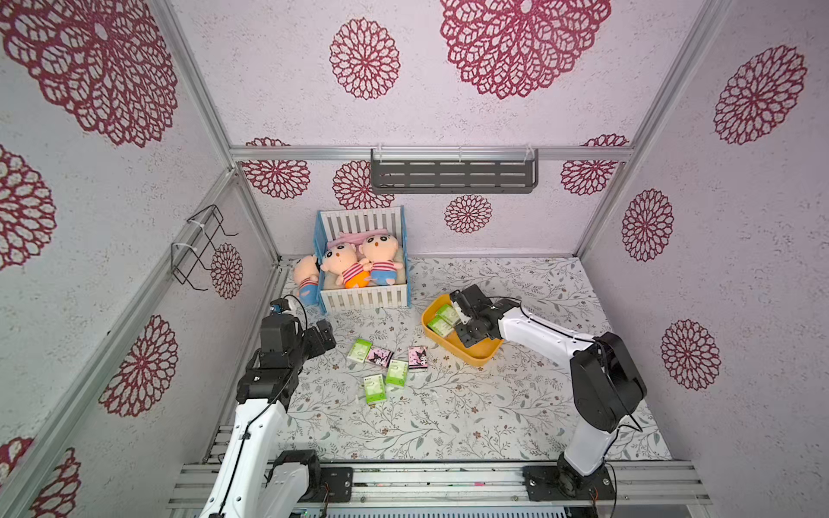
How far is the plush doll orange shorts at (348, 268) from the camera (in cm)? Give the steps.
Opposite edges: (330, 249), (367, 286)
True size: about 17.1 cm
Size in pixels = sqrt((367 - 330)^2 + (286 - 249)^2) = 52 px
Focal length: about 320 px
Distance = focal length * true size / size in pixels = 320 * 17.1 / 52 = 105.2 cm
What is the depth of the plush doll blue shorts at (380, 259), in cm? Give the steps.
Opposite edges: (375, 234), (385, 284)
True size: about 16.9 cm
Size in pixels = sqrt((385 - 375)^2 + (284 - 234)^2) = 51 px
Distance = focal length * true size / size in pixels = 320 * 16.9 / 51 = 106.0 cm
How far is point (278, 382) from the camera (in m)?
0.529
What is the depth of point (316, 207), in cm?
111.8
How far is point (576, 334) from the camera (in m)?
0.539
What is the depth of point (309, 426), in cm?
84.3
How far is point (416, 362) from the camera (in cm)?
93.4
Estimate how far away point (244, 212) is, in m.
1.075
